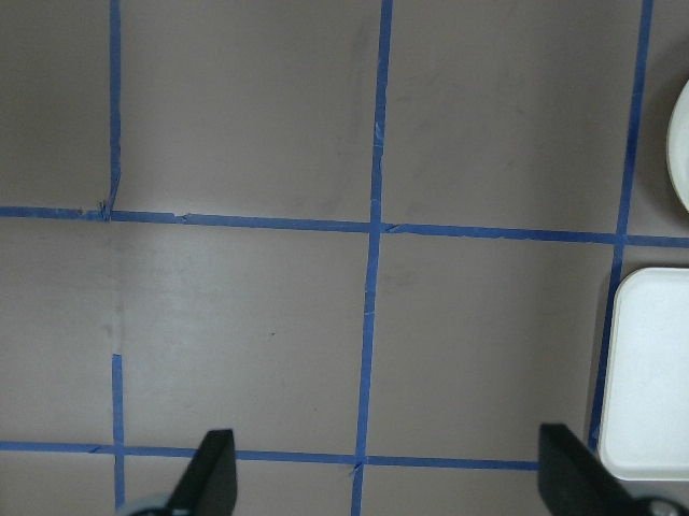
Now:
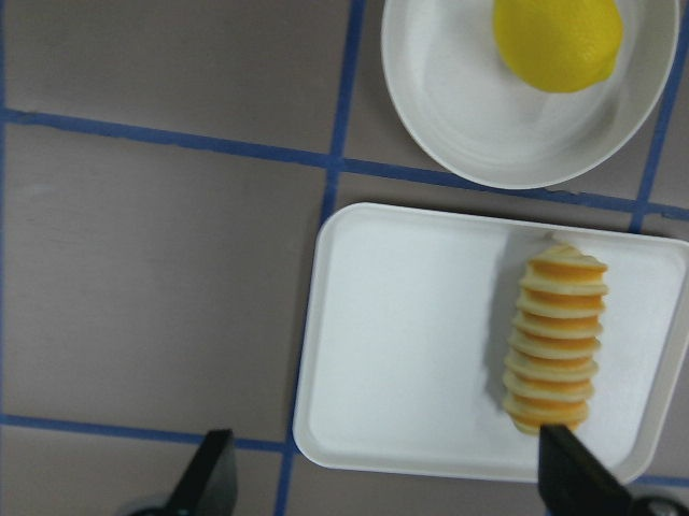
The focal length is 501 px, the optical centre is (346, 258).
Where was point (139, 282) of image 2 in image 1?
[473, 343]
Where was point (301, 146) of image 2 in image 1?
[596, 230]
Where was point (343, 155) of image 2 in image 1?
[627, 233]
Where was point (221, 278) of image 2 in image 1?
[535, 335]
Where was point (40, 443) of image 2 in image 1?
[391, 479]
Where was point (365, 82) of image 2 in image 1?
[641, 179]
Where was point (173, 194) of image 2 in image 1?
[501, 274]
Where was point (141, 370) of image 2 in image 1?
[472, 413]
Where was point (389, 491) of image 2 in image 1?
[668, 500]
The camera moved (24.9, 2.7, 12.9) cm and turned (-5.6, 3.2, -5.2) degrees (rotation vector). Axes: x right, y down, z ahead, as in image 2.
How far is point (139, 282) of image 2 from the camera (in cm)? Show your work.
Match in image 1: (473, 343)
Lens distortion: small
Corrected for the turn = (473, 343) rotated by (5.6, -3.2, 5.2) degrees = (436, 302)
Disparity in x = 436 − 139 = 297 px
Pixels from centre = 436 − 346 = 90 px
Depth = (focal length × move right − pixels from centre × move ahead) ÷ disparity = (501 × 24.9 − 90 × 12.9) ÷ 297 = (12474.9 − 1161) ÷ 297 = 11313.9 ÷ 297 = 38.1 cm
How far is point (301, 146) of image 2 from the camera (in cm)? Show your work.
Match in image 1: (596, 230)
Lens distortion: small
Corrected for the turn = (596, 230) rotated by (5.6, -3.2, 5.2) degrees = (567, 203)
Disparity in x = 567 − 301 = 266 px
Pixels from centre = 567 − 346 = 221 px
Depth = (focal length × move right − pixels from centre × move ahead) ÷ disparity = (501 × 24.9 − 221 × 12.9) ÷ 266 = (12474.9 − 2850.9) ÷ 266 = 9624 ÷ 266 = 36.2 cm
